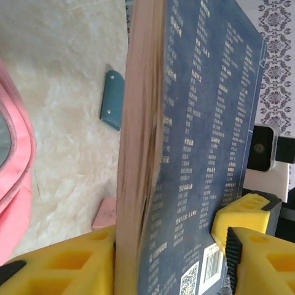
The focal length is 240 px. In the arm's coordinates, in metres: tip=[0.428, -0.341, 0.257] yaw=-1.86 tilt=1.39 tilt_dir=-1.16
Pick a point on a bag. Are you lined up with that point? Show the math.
Bag: at (3, 166)
Where the gripper would land if lowered vertically: (168, 237)
Error right in the picture: about 0.056 m (as if seen from straight overhead; perspective puts the point's pixel left of the landing spot)
Error up in the picture: about 0.042 m
Picture right, in the arm's axes = (cos(yaw), sin(yaw)) = (cos(-1.86), sin(-1.86)) = (-0.285, -0.958)
Picture up, in the arm's axes = (-sin(yaw), cos(yaw)) = (0.958, -0.285)
Move = error right * picture right + error up * picture up = 0.056 * (-0.285, -0.958) + 0.042 * (0.958, -0.285) = (0.024, -0.066) m
Goal = tip + move = (0.428, -0.341) + (0.024, -0.066) = (0.452, -0.407) m
Length of the move = sqrt(0.024^2 + (-0.066)^2) = 0.070 m
Lined up (within 0.02 m)? 0.070 >= 0.02, so no
